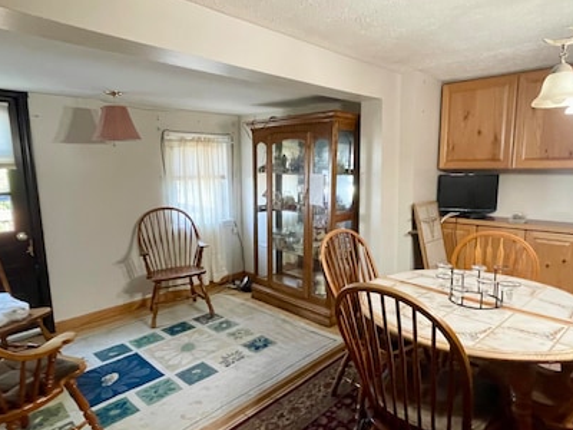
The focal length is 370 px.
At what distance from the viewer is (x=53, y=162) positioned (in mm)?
3306

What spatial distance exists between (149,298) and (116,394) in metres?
1.62

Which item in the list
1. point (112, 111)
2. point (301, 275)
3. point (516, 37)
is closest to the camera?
point (516, 37)

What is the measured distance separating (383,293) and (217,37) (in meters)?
1.47

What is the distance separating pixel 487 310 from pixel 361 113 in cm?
196

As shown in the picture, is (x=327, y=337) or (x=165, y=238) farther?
(x=165, y=238)

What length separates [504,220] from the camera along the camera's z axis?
3369mm

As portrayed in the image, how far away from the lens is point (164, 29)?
1.68 meters

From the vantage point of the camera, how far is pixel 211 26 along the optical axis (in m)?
1.84

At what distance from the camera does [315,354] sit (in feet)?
9.30

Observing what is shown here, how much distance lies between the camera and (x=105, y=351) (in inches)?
116

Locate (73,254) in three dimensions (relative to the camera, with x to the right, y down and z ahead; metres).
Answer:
(-1.97, 0.37, 3.46)

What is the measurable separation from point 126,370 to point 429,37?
3046 mm

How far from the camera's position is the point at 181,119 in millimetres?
4112

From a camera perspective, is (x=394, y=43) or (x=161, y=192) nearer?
(x=394, y=43)

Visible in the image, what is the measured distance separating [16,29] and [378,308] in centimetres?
186

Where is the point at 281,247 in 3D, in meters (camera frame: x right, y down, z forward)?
(-0.05, 0.36, 3.96)

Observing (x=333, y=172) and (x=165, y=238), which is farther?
(x=165, y=238)

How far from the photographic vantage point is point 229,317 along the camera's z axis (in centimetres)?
359

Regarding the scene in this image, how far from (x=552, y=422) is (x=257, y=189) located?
320 centimetres

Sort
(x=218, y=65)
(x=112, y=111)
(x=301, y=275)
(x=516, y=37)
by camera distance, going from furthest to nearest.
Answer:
(x=301, y=275)
(x=112, y=111)
(x=516, y=37)
(x=218, y=65)

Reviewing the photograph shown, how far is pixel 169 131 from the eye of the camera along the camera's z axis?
401cm

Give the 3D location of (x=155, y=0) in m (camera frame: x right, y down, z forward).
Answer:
(-0.57, -0.93, 1.65)
